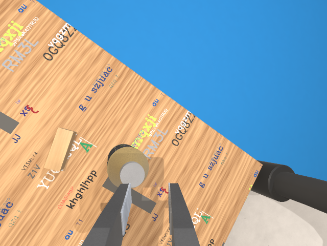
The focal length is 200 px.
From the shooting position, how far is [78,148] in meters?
0.378

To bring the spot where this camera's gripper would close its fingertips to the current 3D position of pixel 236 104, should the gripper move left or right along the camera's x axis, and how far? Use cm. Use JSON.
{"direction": "right", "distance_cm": 56.8}

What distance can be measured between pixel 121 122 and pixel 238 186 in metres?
0.313

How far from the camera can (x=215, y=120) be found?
4.745ft

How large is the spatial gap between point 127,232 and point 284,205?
0.494 metres

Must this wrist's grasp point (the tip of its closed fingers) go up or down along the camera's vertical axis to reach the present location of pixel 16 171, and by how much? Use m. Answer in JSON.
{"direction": "down", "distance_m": 0.037}

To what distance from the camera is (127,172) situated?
9.37 inches

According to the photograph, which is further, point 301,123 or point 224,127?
point 301,123

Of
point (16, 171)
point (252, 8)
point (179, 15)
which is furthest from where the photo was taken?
point (252, 8)

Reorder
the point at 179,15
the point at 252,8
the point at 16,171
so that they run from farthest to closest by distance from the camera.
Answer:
the point at 252,8 → the point at 179,15 → the point at 16,171

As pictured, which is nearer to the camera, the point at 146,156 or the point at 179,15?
the point at 146,156

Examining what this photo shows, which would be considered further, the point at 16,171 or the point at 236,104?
the point at 236,104

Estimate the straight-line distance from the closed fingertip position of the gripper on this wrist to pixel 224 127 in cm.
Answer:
140.3

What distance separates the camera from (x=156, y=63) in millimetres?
1348

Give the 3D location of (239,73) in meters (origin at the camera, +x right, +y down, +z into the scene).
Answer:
(0.586, -0.388, 1.525)

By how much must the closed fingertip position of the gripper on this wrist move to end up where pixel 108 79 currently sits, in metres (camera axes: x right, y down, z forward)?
(-0.103, -0.138, 0.264)

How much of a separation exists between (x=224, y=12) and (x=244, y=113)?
2.608ft

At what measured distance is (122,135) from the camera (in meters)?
0.403

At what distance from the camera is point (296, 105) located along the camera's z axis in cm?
166.2

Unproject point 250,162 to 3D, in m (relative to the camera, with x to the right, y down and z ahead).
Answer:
(0.214, 0.096, 0.482)

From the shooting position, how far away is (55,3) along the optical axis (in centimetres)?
119.6

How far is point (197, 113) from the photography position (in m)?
1.410

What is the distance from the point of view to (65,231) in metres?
0.365

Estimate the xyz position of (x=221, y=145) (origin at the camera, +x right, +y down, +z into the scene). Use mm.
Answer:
(136, 54, 462)

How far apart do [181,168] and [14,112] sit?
0.340m

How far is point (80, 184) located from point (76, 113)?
0.449ft

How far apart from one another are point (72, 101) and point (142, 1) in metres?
1.248
